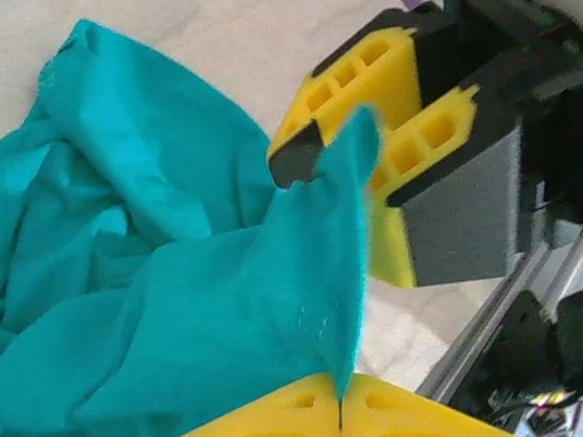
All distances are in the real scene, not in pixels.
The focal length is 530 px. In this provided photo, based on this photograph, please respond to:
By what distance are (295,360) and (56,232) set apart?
0.270 metres

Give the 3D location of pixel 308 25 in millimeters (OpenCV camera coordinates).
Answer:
(19, -206, 553)

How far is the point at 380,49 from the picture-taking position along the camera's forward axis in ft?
0.563

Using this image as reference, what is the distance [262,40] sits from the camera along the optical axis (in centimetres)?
50.7

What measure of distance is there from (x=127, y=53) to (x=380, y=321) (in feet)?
0.976

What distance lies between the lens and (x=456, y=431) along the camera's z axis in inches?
2.73

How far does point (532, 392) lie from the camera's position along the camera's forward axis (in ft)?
1.549

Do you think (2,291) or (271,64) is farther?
(271,64)

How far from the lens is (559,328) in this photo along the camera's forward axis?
0.439 m

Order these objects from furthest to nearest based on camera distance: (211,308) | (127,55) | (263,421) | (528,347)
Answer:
(528,347)
(127,55)
(211,308)
(263,421)

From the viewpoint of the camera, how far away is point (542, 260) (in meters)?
0.629

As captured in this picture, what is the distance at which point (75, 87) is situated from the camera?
13.43 inches

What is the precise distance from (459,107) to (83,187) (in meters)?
0.274

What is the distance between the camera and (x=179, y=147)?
411 mm

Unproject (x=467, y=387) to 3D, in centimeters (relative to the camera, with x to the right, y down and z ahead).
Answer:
(16.2, 15.6, 47.3)

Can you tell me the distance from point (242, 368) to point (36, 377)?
119mm

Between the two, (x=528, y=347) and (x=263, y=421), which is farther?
(x=528, y=347)
